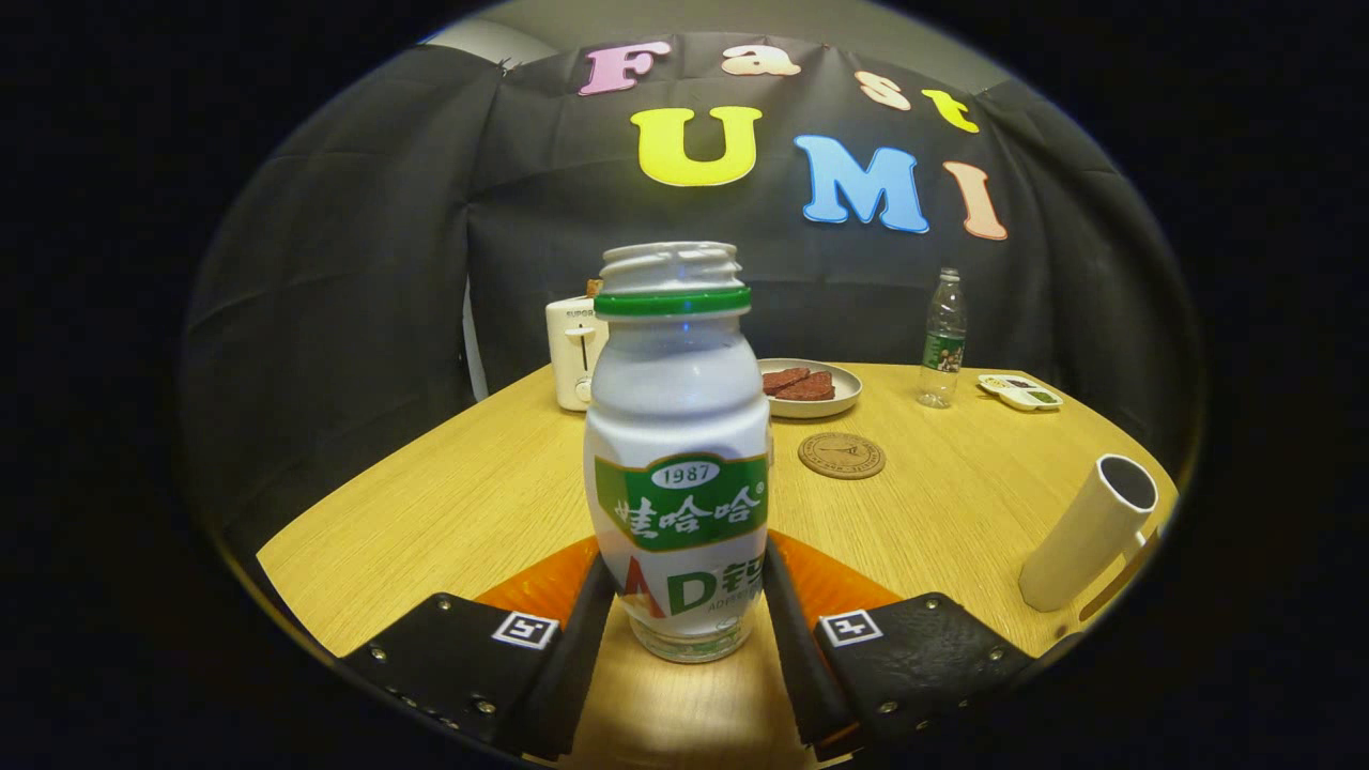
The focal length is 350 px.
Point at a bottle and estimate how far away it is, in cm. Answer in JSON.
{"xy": [678, 450], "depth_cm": 8.0}
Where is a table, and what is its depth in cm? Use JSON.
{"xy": [448, 504], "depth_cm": 23.4}
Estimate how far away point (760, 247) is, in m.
0.691
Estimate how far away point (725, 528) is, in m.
0.090
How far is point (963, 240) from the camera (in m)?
0.600
